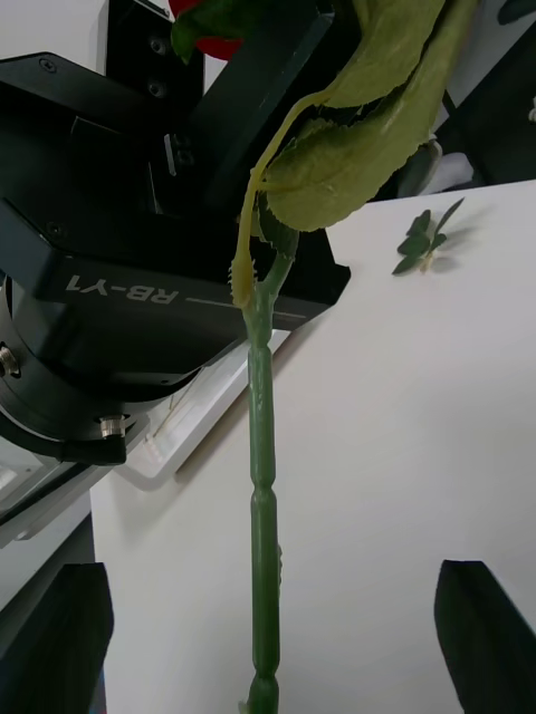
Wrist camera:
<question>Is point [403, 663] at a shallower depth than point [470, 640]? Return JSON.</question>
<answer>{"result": false}</answer>
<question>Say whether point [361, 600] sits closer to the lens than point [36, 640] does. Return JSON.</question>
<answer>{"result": false}</answer>
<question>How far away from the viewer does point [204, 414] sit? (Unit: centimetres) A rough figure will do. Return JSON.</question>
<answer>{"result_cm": 59}</answer>
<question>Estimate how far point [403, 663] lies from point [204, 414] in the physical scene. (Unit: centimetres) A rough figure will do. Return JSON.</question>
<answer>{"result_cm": 38}</answer>
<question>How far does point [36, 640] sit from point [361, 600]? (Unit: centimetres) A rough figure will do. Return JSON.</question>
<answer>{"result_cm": 30}</answer>
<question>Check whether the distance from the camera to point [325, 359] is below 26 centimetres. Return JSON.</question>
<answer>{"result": false}</answer>
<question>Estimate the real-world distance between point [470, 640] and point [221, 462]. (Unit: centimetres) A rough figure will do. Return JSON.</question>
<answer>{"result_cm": 49}</answer>
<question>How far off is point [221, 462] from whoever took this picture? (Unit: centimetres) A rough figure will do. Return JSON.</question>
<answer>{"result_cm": 56}</answer>
